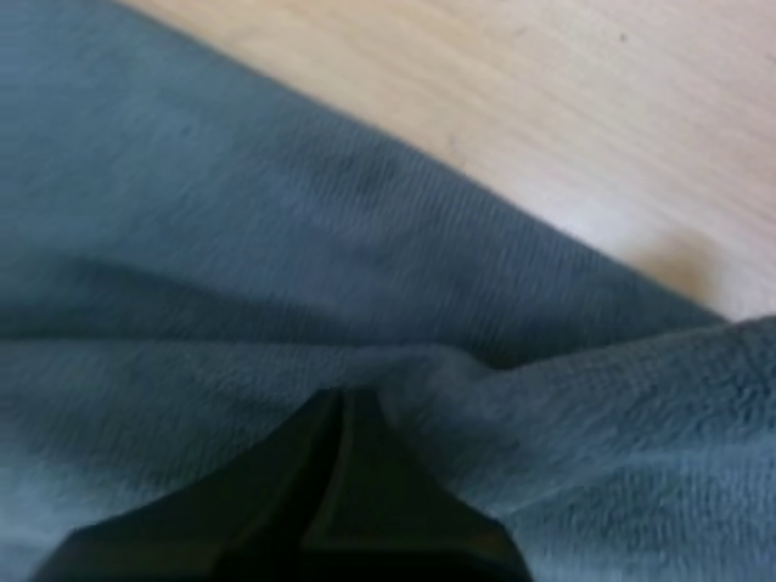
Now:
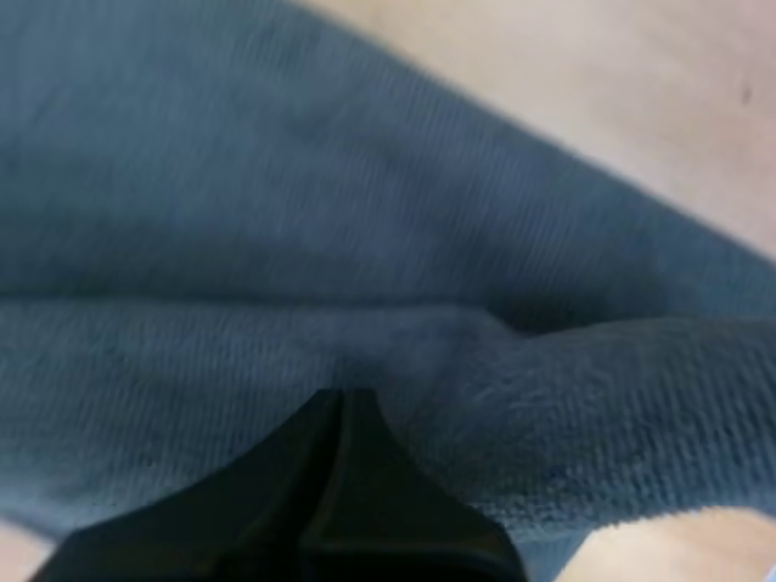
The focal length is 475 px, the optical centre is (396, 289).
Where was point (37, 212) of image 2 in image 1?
[112, 321]
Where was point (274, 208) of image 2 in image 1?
[341, 330]
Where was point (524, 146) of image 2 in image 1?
[604, 273]
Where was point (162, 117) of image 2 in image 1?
[236, 235]
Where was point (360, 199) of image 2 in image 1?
[429, 325]
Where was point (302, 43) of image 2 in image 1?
[377, 165]
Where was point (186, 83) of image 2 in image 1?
[261, 202]
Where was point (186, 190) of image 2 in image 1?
[255, 307]
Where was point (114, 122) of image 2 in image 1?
[190, 238]
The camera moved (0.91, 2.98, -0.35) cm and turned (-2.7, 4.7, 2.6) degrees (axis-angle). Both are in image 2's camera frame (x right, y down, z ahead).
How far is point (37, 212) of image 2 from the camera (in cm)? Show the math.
In image 1: (112, 321)
Lens distortion: small
Without the rotation = (112, 321) rotated by (2.7, -4.7, -2.6) degrees = (59, 314)
Shift in y = 314 − 212 = 102 px
Pixels from centre = 314 − 289 = 25 px
Depth = (focal length × move down − pixels from centre × move ahead) ÷ shift = (475 × 2.98 − 25 × (-0.35)) ÷ 102 = (1415.5 − (-8.75)) ÷ 102 = 1424.25 ÷ 102 = 14.0 cm
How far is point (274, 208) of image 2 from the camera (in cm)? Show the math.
In image 1: (341, 330)
Lens distortion: small
Without the rotation = (341, 330) rotated by (2.7, -4.7, -2.6) degrees = (303, 311)
Shift in y = 311 − 208 = 103 px
Pixels from centre = 311 − 289 = 22 px
Depth = (focal length × move down − pixels from centre × move ahead) ÷ shift = (475 × 2.98 − 22 × (-0.35)) ÷ 103 = (1415.5 − (-7.7)) ÷ 103 = 1423.2 ÷ 103 = 13.8 cm
